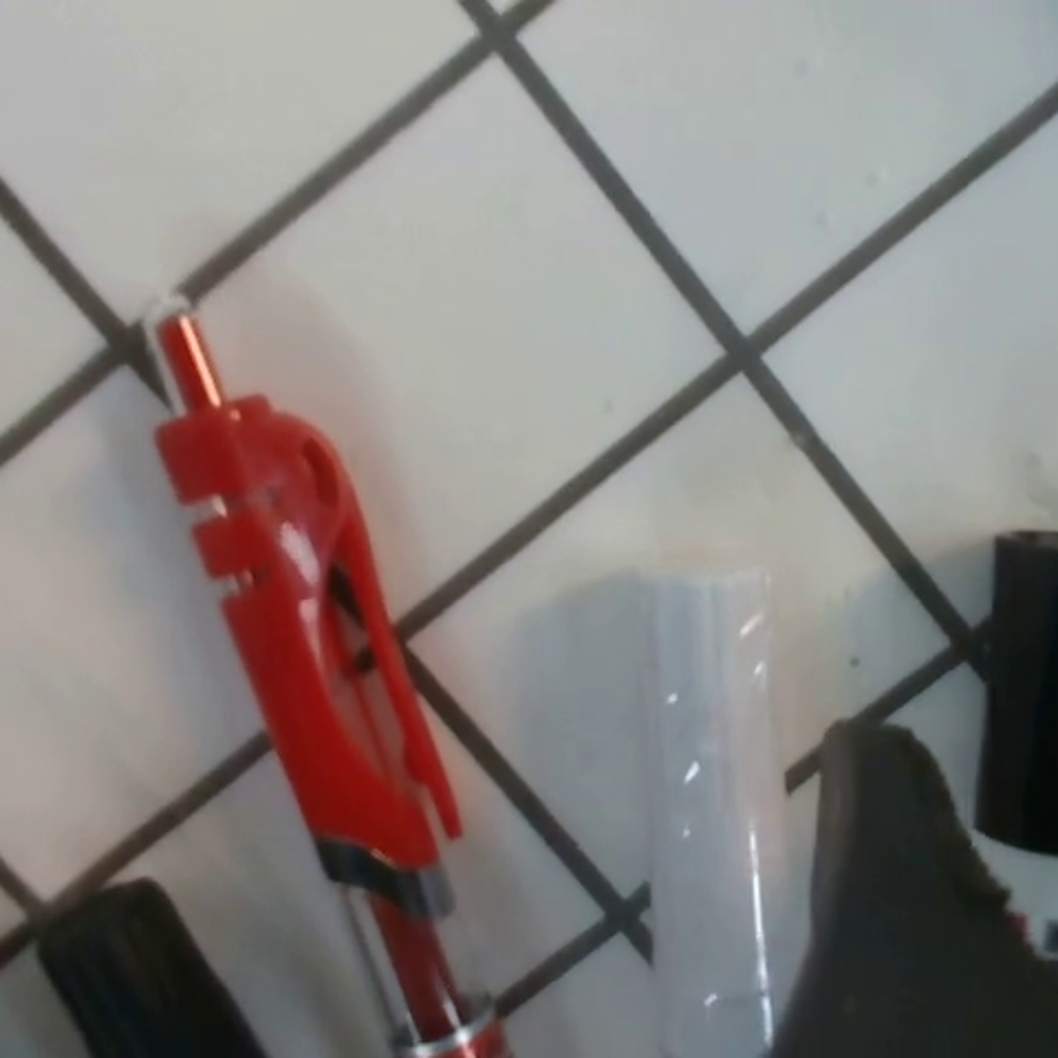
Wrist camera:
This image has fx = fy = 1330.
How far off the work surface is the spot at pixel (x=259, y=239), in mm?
Around 0 millimeters
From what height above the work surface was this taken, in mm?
Around 138 millimeters
